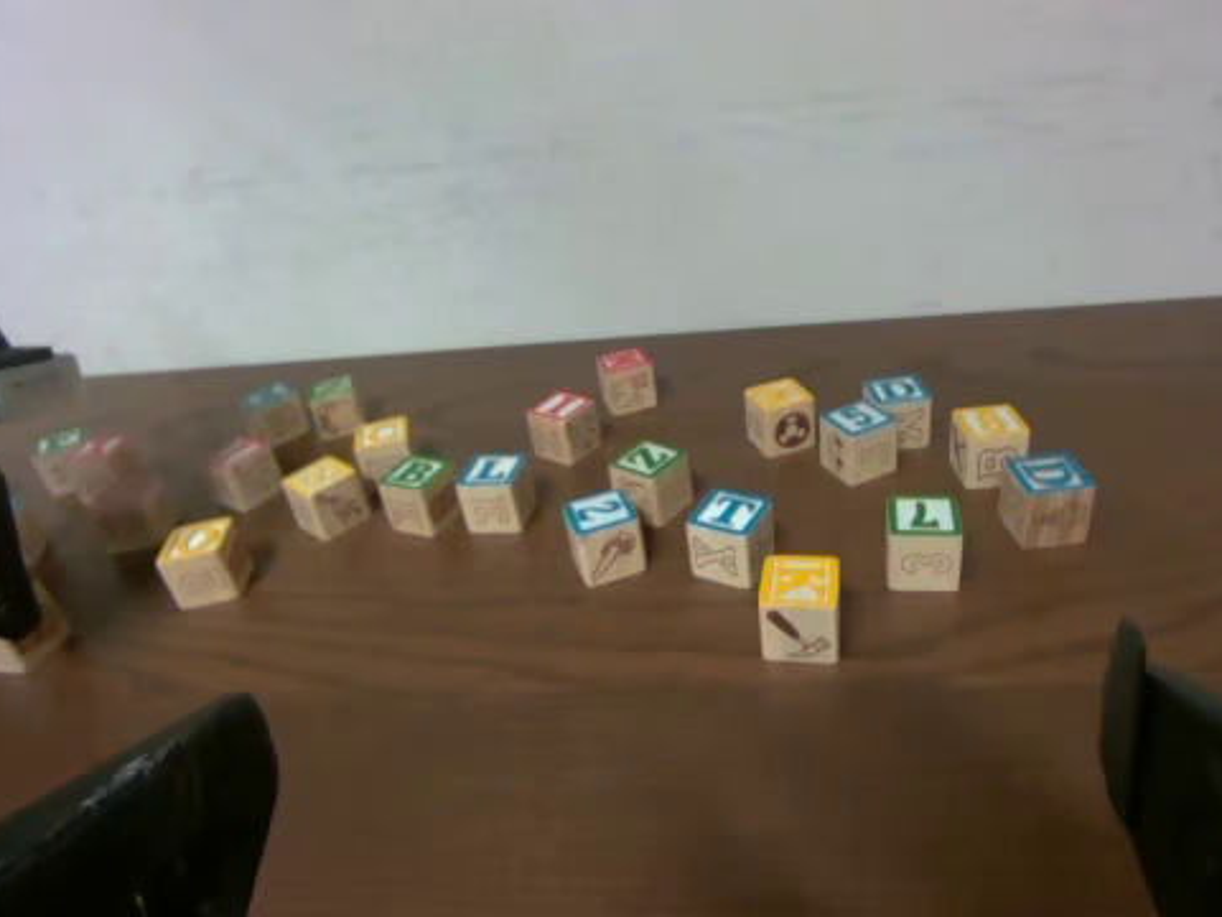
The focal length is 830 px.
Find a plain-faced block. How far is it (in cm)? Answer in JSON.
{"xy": [1047, 492], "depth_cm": 35.2}
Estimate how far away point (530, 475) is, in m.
0.433
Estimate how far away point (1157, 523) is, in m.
0.371
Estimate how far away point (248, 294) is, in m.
0.643
